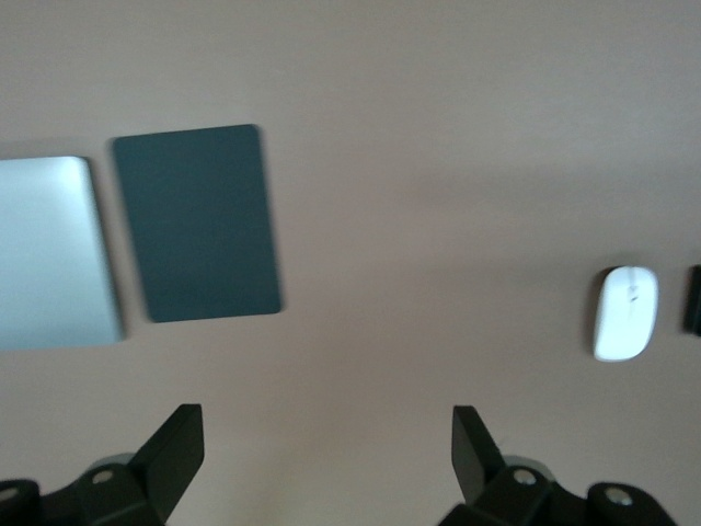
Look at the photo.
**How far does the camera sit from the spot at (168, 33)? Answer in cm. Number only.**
41.3

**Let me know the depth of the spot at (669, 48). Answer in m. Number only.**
0.424

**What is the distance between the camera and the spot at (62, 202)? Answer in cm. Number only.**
44.2

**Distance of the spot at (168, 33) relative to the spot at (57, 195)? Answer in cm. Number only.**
20.2

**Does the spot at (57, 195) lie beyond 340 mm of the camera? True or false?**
True

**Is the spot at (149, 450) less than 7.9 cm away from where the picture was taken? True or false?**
False

